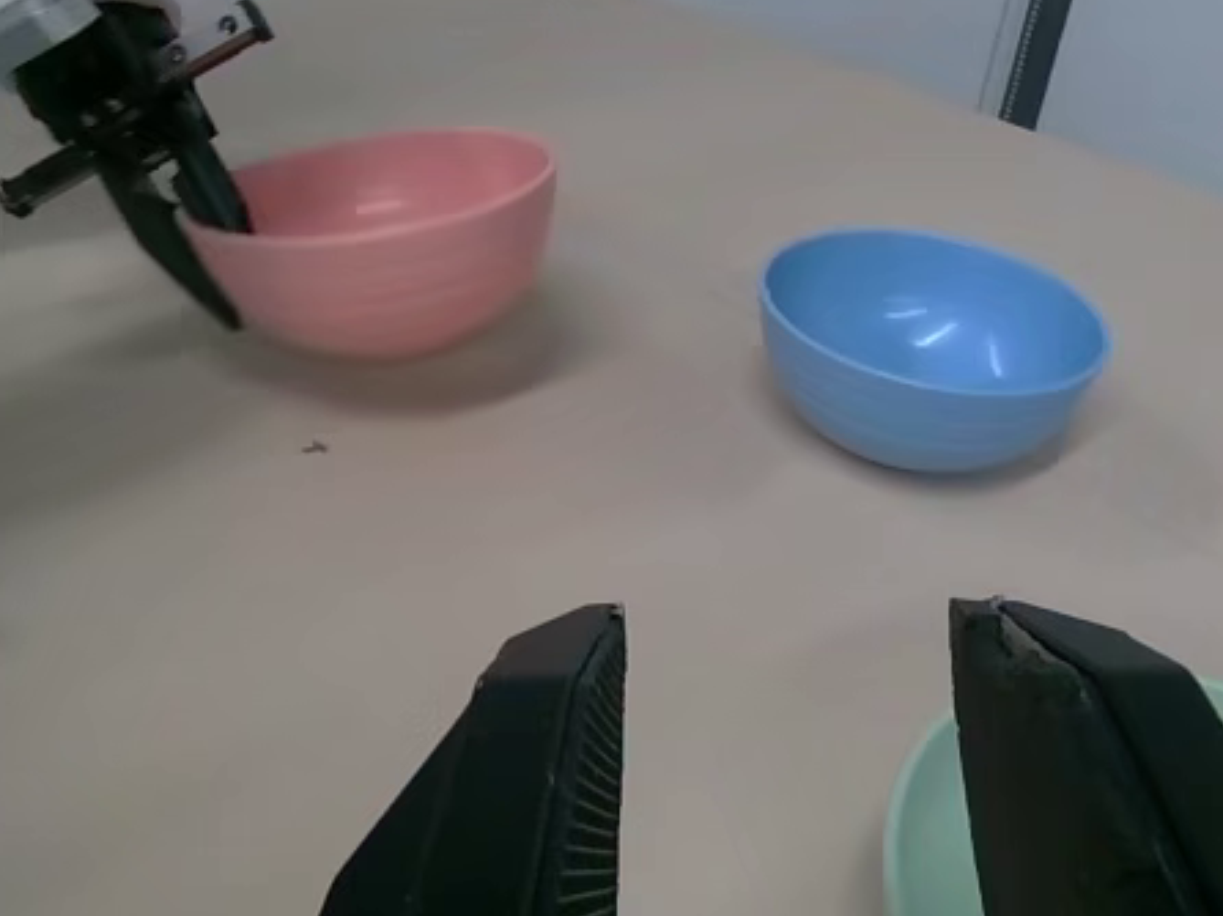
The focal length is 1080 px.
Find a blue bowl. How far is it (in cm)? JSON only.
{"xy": [933, 352], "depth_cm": 44.9}
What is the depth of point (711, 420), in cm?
41.3
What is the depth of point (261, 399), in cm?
38.9
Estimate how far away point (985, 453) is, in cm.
37.7
